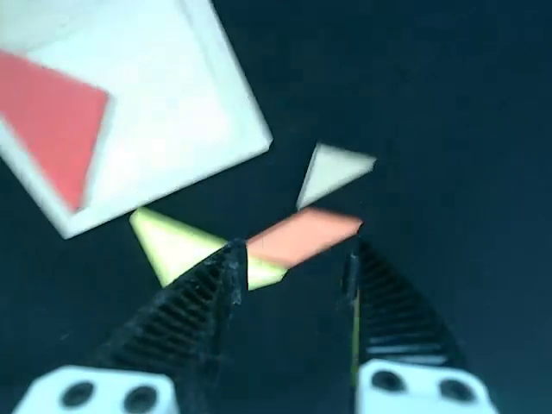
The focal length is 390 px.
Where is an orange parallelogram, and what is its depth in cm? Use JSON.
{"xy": [302, 235], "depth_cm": 24.5}
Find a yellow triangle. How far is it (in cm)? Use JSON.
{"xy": [182, 246], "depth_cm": 23.2}
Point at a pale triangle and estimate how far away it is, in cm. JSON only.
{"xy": [332, 171], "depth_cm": 23.5}
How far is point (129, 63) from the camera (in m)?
0.189
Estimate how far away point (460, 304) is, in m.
0.305
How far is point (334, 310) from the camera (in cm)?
27.8
